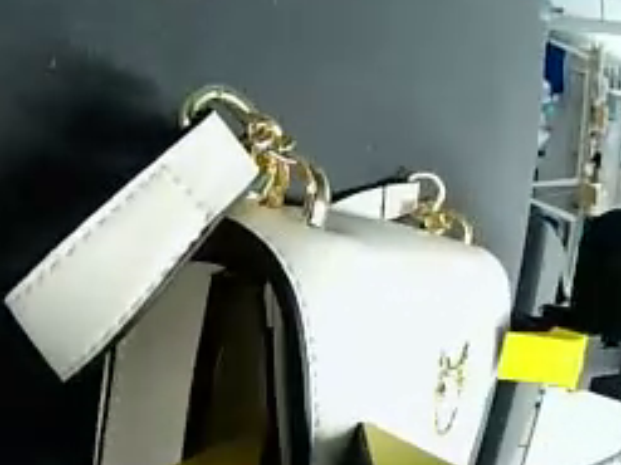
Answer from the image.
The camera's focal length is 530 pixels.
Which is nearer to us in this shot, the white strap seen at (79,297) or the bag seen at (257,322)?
The white strap

